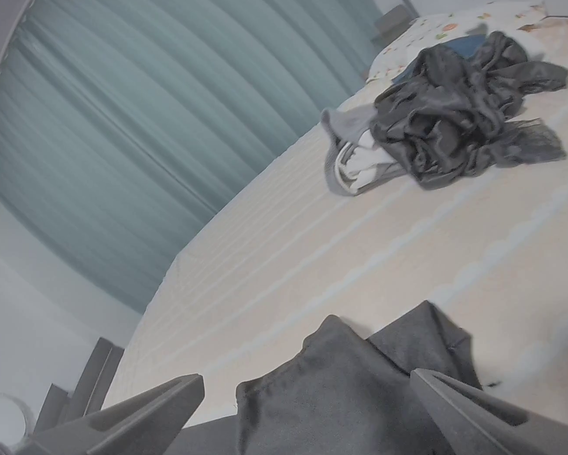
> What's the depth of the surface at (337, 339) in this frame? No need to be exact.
It's 17 centimetres away.
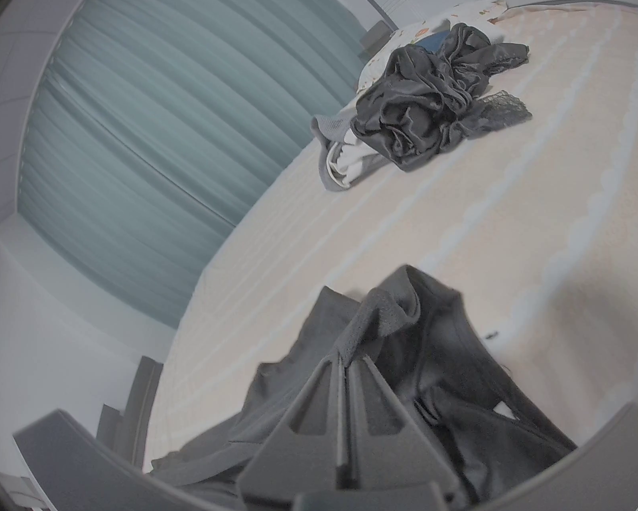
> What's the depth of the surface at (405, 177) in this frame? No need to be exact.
It's 23 centimetres away.
